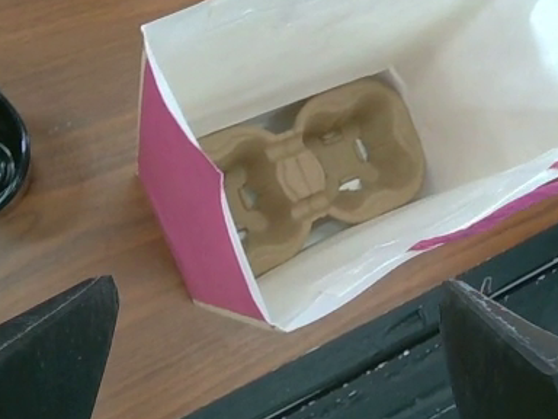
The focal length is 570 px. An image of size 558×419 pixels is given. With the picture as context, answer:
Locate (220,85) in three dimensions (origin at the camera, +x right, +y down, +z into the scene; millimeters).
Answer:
(-31, -66, 302)

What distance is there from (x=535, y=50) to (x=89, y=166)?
12.49 inches

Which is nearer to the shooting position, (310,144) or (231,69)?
(231,69)

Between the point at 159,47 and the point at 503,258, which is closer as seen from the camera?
the point at 159,47

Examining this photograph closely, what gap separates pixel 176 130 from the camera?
0.200 meters

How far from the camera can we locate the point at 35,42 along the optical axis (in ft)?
1.407

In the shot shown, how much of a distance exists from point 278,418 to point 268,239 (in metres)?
0.146

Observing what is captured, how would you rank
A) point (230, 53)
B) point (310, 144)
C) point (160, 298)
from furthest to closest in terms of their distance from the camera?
point (310, 144) > point (160, 298) > point (230, 53)

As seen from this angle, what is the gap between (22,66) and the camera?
426 millimetres

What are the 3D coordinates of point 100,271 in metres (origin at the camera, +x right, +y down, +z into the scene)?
(-0.132, 0.046, 0.430)

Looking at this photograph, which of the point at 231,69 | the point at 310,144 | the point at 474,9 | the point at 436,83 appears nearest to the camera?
the point at 231,69

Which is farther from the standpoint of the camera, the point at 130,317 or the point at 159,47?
the point at 130,317

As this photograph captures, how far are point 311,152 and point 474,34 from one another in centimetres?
17.6

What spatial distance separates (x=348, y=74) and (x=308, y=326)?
20.4 cm

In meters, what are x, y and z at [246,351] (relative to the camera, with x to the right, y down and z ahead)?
(-0.025, 0.112, 0.454)

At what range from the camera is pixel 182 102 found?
30.5 centimetres

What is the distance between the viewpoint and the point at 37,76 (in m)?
0.428

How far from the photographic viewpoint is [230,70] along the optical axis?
0.931 ft

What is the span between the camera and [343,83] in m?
0.436

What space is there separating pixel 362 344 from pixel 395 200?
0.127 m

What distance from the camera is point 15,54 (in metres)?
0.425

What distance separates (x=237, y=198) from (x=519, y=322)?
13.93 inches

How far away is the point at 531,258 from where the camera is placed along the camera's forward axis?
530 mm
